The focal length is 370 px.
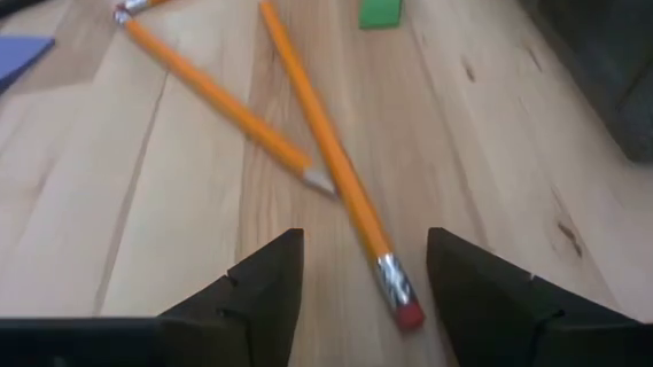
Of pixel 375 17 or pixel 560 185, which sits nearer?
pixel 560 185

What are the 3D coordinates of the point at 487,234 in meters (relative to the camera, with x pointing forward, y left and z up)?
(0.104, -0.045, -0.014)

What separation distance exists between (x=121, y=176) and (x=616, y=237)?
0.164 meters

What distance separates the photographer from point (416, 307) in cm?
9.3

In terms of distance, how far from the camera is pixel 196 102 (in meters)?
0.159

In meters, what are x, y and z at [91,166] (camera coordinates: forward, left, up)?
(0.150, 0.094, 0.007)

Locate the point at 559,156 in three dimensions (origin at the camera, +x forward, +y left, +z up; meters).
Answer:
(0.115, -0.073, 0.008)

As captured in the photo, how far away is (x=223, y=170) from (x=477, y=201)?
0.087 metres

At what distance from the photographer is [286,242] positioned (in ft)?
0.309

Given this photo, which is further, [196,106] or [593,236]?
[196,106]

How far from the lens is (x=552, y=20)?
14.1 centimetres

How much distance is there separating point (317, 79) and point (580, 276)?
0.374 ft

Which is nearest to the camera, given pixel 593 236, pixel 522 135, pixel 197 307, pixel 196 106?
pixel 197 307

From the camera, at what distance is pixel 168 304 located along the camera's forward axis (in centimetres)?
11.1

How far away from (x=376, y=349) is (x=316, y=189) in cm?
5.1

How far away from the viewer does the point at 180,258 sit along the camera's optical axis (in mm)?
117

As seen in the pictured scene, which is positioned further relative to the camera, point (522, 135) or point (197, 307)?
point (522, 135)

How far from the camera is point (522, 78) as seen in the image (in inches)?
5.37

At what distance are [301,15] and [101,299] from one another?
0.150 meters

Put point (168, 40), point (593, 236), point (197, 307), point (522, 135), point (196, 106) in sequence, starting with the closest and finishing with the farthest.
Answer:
point (197, 307) < point (593, 236) < point (522, 135) < point (196, 106) < point (168, 40)

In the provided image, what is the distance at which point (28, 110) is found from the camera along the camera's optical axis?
0.584 feet

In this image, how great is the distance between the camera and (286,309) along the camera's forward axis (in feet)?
0.270

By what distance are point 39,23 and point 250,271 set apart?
249 millimetres
